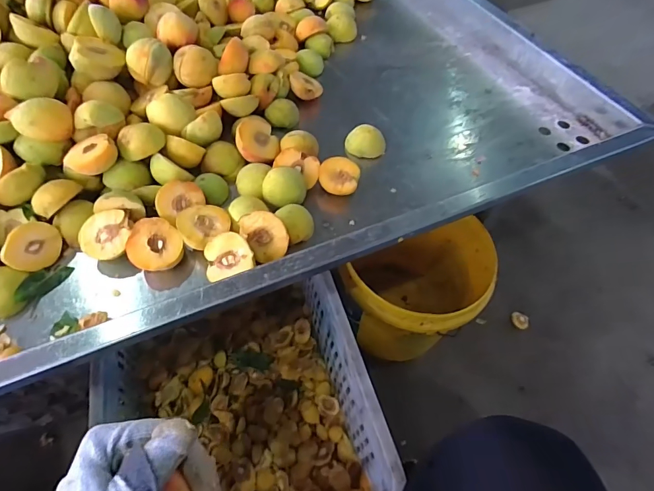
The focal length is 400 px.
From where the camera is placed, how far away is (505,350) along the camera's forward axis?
89.0 centimetres

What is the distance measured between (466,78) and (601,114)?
0.229 meters

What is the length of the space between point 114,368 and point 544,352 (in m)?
0.858

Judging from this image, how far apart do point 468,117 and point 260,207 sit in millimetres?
417

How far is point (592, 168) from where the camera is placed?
1.213 metres

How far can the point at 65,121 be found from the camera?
49.7 centimetres

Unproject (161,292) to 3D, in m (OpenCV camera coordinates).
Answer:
(-0.202, 0.056, 0.478)

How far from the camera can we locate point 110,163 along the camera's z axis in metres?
0.503

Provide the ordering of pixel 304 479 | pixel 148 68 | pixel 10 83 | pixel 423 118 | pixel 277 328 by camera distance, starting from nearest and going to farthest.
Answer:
1. pixel 10 83
2. pixel 148 68
3. pixel 304 479
4. pixel 423 118
5. pixel 277 328

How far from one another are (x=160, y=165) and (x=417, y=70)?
0.508m

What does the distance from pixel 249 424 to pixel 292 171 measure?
42.7cm

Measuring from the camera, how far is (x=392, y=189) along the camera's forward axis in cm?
58.7

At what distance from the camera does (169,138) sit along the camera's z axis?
0.528 m

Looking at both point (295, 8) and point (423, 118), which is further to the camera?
point (295, 8)

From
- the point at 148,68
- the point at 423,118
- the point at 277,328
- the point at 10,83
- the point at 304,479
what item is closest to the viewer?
the point at 10,83

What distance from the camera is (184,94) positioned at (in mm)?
576

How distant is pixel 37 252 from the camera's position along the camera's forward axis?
45.9cm

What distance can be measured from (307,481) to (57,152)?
589 millimetres

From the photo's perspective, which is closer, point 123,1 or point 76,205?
point 76,205

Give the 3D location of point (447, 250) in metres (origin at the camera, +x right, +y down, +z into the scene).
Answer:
(0.241, 0.008, 0.836)

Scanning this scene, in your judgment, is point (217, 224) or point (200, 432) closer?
point (217, 224)

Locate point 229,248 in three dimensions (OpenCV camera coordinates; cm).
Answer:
(-11.5, 0.3, 46.4)

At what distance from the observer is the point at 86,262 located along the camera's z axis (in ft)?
1.580
